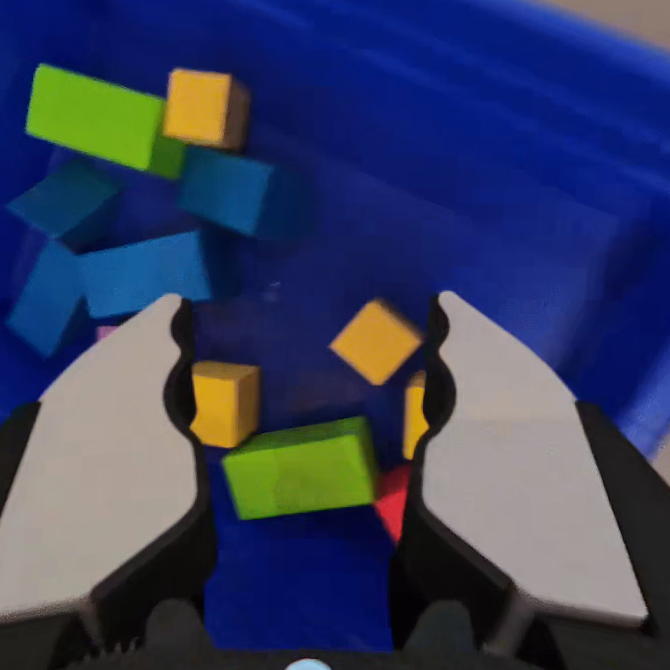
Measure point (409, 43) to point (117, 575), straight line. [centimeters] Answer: Looks like 14.8 cm.
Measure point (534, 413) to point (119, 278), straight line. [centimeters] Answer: Looks like 18.7 cm.
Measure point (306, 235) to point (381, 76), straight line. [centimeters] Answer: Looks like 7.4 cm.
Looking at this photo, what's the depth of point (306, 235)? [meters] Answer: Somewhere near 0.230 m.
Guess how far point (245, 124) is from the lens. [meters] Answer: It's 0.226 m away.
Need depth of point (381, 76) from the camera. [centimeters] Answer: The depth is 17.9 cm.
